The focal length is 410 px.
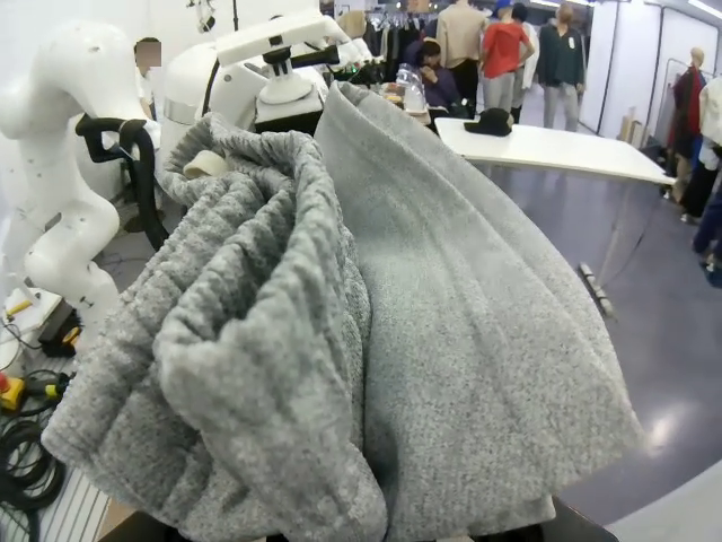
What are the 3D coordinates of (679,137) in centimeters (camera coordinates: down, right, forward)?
(-144.6, 314.8, 298.5)

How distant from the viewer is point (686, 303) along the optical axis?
2063 mm

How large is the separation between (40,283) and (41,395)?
349 mm

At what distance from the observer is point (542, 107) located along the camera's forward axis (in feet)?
13.048

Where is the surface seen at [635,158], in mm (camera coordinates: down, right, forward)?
(-641, 1410, 1708)

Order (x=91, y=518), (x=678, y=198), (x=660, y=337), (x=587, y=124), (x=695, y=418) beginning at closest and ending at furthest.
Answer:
(x=91, y=518) → (x=695, y=418) → (x=660, y=337) → (x=678, y=198) → (x=587, y=124)

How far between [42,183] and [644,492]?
212.4 centimetres

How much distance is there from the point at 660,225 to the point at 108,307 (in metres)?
3.824

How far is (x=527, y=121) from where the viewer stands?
159.60 inches

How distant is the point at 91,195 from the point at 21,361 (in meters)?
0.520

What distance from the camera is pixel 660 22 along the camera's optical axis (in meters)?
3.226

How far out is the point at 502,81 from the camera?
337.1 cm

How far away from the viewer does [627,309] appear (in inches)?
81.07

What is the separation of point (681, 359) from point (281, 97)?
93.47 inches

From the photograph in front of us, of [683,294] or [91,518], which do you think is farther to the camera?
[683,294]

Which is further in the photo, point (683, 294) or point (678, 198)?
point (678, 198)

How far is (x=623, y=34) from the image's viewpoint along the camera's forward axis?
3915mm

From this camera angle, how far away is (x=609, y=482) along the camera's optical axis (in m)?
1.276

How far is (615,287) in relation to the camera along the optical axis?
2.226 m

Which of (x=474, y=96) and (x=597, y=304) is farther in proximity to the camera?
(x=474, y=96)

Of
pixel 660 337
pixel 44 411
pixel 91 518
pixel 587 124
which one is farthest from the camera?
pixel 587 124

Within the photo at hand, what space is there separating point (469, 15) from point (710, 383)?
362.4cm

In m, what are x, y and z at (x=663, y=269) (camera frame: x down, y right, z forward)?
(-0.099, 2.147, 2.351)
